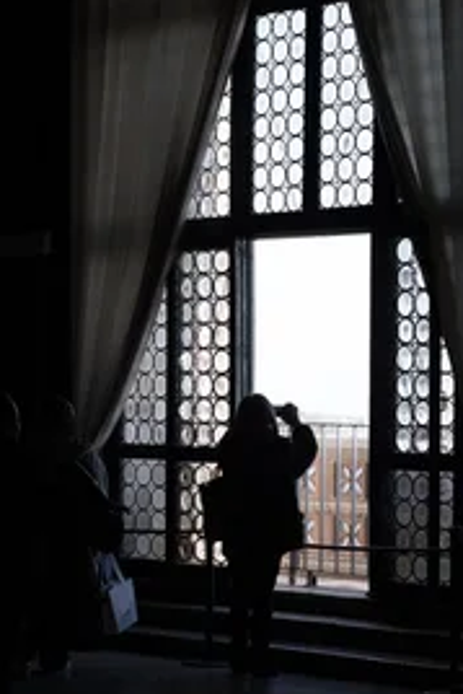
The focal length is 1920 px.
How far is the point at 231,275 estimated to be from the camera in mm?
10492

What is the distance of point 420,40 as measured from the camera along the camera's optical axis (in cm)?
921

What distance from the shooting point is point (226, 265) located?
1054 centimetres

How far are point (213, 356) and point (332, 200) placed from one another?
116cm

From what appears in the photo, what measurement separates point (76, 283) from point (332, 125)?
182 cm

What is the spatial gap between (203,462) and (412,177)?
89.9 inches

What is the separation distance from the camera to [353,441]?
32.8 feet

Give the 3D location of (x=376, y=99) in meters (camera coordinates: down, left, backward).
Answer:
(-1.20, -0.70, -9.31)

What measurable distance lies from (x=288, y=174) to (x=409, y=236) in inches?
41.0

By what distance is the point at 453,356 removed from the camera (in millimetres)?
8907

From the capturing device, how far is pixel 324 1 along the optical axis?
10.0 meters

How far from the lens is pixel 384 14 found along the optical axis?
9.32 meters

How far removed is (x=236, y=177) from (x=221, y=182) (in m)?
0.20

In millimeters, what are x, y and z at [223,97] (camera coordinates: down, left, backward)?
(-1354, 41, -10466)

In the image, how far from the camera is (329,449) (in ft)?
33.3

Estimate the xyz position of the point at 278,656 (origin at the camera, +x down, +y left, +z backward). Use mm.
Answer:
(1547, -232, -9568)

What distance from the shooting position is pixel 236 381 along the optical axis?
34.2ft

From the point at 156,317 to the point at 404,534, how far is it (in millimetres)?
1973
